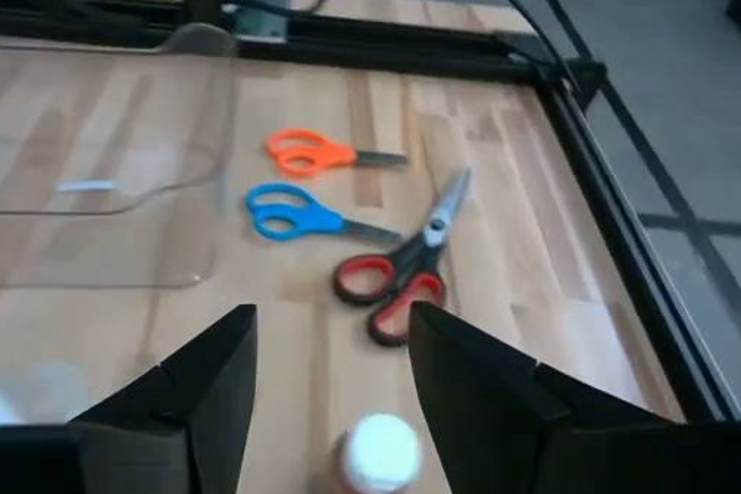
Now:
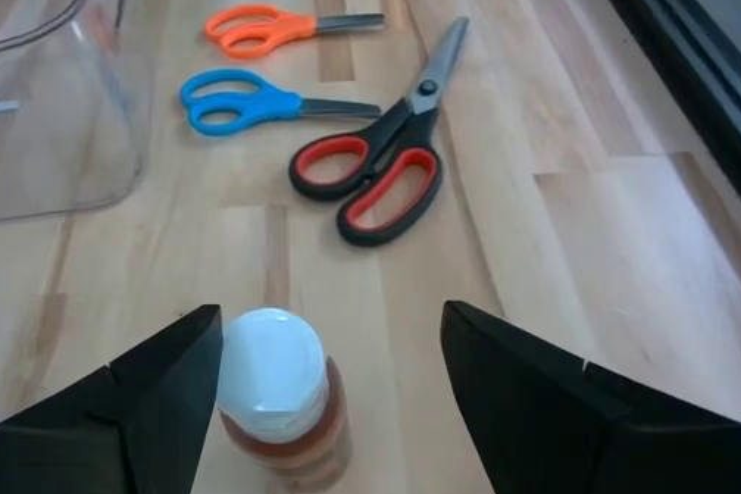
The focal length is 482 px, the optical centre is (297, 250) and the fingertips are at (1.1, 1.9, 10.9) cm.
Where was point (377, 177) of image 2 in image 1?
[398, 293]
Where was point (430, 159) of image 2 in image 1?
[437, 284]
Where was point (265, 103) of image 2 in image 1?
[315, 219]
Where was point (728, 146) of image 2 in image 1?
[645, 302]
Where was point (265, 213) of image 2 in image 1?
[311, 310]
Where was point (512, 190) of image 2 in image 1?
[494, 314]
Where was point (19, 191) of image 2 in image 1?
[115, 265]
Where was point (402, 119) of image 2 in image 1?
[418, 249]
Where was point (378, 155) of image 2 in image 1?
[400, 275]
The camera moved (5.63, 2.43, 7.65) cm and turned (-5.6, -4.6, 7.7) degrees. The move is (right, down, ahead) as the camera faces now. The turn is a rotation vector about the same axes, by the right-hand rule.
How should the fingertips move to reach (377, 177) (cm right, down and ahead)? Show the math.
In image 1: (398, 293)
Lens distortion: small
With the camera's turn undone = (398, 293) rotated by (5.6, 4.6, -7.7) degrees = (441, 230)
Disparity in x = 441 - 377 = 64 px
Pixels from centre = 441 - 297 = 144 px
Depth = (focal length * move right - pixels from centre * move ahead) / disparity = (482 * 5.63 - 144 * 7.65) / 64 = (2713.66 - 1101.6) / 64 = 1612.06 / 64 = 25.2 cm
Right of the camera = (x - centre x) * depth / focal length = (377 - 297) * 25.2 / 482 = 4.2 cm
Down from the camera = (y - centre y) * depth / focal length = (177 - 250) * 25.2 / 482 = -3.8 cm
From the fingertips = (right, down, depth) - fingertips = (4.2, -3.8, 25.2) - (1.1, 1.9, 10.9) = (3.1, -5.7, 14.3) cm
Between the fingers? no
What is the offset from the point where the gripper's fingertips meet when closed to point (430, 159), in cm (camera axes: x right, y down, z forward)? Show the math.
In image 1: (437, 284)
Lens distortion: small
With the camera's turn undone = (437, 284) rotated by (5.6, 4.6, -7.7) degrees = (480, 215)
Disparity in y = 215 - 159 = 56 px
Pixels from centre = 215 - 250 = -35 px
Depth = (focal length * move down - pixels from centre * move ahead) / disparity = (482 * 2.43 - (-35) * 7.65) / 56 = (1171.26 - (-267.75)) / 56 = 1439.01 / 56 = 25.7 cm
Right of the camera = (x - centre x) * depth / focal length = (430 - 297) * 25.7 / 482 = 7.1 cm
Down from the camera = (y - centre y) * depth / focal length = (159 - 250) * 25.7 / 482 = -4.9 cm
From the fingertips = (right, down, depth) - fingertips = (7.1, -4.9, 25.7) - (1.1, 1.9, 10.9) = (6.0, -6.8, 14.8) cm
Between the fingers? no
